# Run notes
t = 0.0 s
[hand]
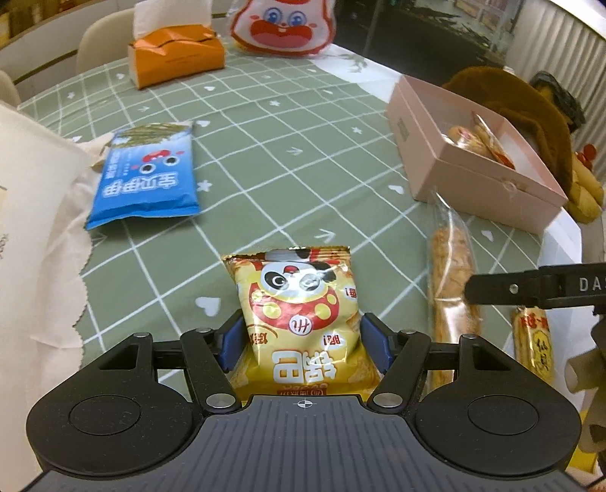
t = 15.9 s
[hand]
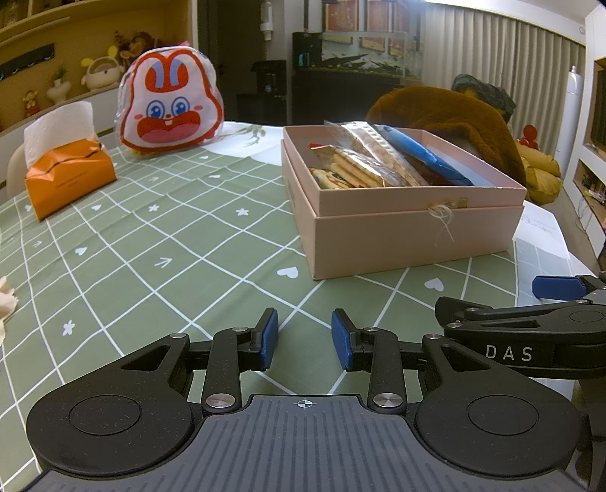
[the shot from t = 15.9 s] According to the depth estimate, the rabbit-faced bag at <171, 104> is 0.428 metres from the camera.
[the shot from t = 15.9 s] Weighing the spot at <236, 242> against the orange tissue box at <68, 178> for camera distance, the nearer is the spot at <236, 242>.
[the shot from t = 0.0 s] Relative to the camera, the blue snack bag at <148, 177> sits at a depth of 0.202 metres.
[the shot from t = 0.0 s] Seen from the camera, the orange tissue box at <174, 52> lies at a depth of 0.322 metres.
